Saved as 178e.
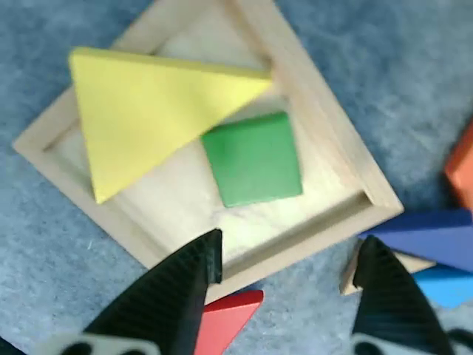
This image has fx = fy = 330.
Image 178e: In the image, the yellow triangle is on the left.
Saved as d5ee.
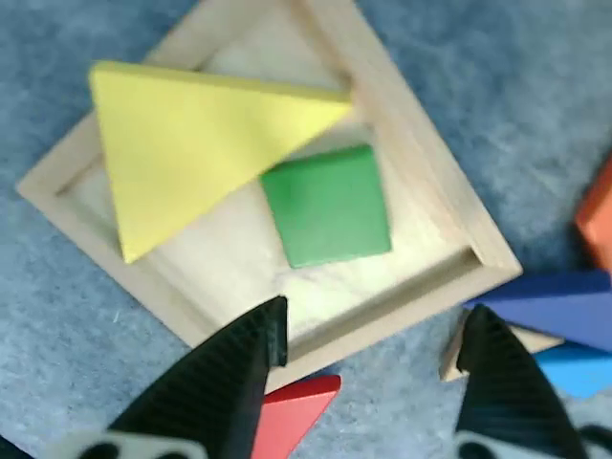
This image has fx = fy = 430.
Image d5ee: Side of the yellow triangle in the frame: left.
